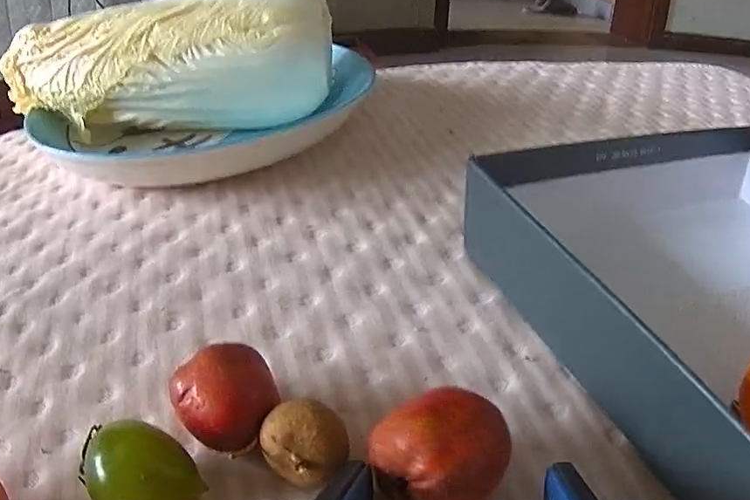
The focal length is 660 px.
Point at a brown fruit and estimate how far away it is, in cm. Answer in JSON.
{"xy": [303, 441], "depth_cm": 16.1}
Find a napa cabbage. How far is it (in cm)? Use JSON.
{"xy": [173, 58], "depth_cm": 28.8}
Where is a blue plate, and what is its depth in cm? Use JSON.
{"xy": [199, 153], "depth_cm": 27.1}
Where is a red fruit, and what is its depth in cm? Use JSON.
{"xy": [440, 467], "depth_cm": 14.8}
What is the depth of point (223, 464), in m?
0.173
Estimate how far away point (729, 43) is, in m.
2.593
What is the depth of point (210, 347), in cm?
17.0
